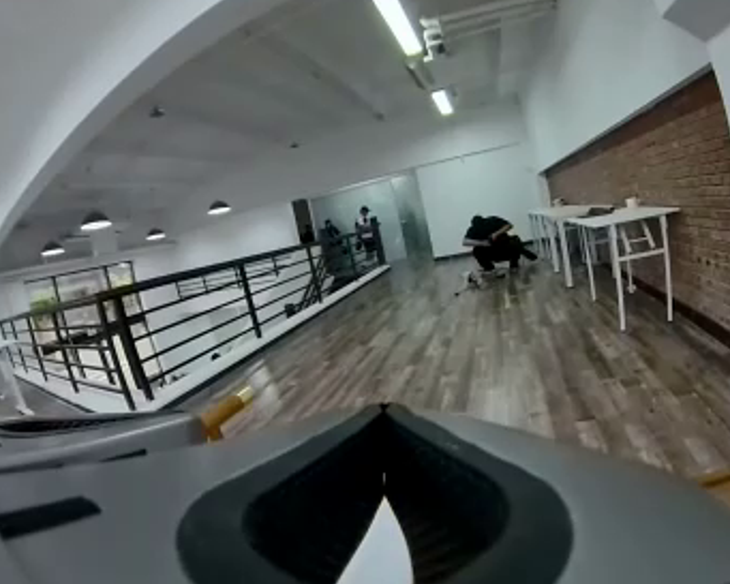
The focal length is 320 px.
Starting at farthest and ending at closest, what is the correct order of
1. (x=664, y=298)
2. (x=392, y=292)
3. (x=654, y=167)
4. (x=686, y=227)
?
(x=392, y=292), (x=664, y=298), (x=654, y=167), (x=686, y=227)

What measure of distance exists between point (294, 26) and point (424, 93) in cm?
237.4

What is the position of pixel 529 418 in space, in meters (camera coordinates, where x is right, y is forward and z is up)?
(0.749, 1.368, -0.603)

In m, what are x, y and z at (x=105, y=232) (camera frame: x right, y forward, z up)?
(-4.217, 4.450, 0.847)

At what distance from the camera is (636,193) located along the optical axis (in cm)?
199.2

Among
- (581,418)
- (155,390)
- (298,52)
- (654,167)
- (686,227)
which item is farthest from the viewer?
(298,52)

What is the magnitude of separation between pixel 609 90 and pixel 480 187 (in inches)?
113.61

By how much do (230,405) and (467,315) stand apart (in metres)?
2.736

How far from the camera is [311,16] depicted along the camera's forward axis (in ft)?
7.673

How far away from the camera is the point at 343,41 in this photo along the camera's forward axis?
2.816 meters

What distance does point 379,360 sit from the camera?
2.491 meters

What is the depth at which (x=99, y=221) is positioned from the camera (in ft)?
13.613

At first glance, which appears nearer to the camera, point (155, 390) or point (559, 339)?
point (559, 339)

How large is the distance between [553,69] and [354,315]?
3681mm

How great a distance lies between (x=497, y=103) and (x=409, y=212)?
228.5 cm

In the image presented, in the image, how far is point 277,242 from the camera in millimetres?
4738

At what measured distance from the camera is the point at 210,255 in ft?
16.079

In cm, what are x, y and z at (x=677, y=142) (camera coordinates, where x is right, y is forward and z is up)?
(184.1, 128.5, 82.5)

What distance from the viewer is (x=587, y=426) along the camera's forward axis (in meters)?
1.168

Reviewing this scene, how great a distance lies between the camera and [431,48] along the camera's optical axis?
8.796 feet

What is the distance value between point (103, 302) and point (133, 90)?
4.746 ft

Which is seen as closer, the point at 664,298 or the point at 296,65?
the point at 664,298

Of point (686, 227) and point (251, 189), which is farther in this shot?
point (251, 189)
